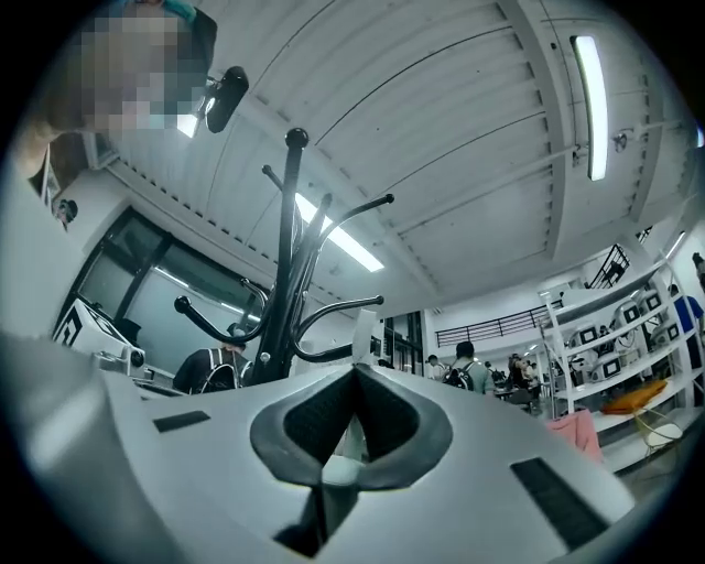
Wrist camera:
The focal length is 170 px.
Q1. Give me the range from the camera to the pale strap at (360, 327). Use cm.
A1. 11.6 centimeters

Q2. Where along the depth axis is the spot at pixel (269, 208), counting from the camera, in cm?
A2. 173.0 centimeters

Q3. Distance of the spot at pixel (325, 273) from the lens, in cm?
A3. 274.6 centimeters

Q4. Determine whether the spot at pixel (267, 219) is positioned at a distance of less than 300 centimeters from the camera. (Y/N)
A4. Y

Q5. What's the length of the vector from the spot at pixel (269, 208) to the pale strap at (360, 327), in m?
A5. 2.110 meters

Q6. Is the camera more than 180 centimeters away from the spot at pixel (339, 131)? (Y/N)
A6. N

